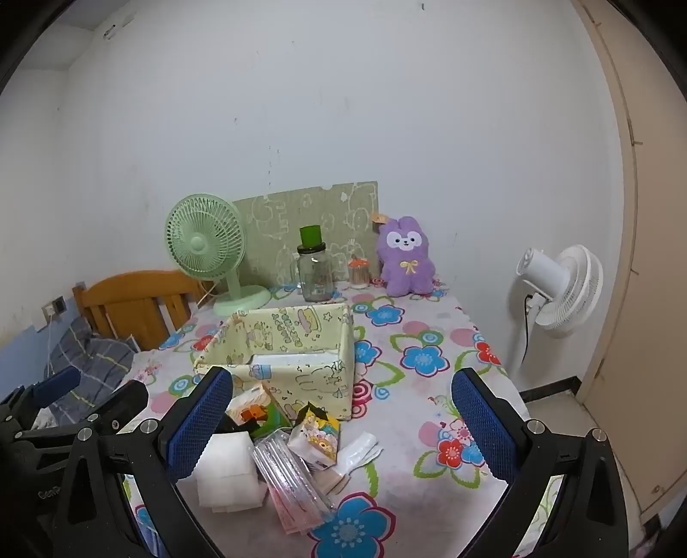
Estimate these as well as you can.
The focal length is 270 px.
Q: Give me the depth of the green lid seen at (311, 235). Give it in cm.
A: Around 62.5cm.
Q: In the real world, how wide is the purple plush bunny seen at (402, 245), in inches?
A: Around 4.8in.
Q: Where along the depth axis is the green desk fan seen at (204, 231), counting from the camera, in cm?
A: Around 52.8cm.
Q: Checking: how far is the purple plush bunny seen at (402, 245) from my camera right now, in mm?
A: Around 646mm.
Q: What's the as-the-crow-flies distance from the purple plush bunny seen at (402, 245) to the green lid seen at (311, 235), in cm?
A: Around 22.6cm.
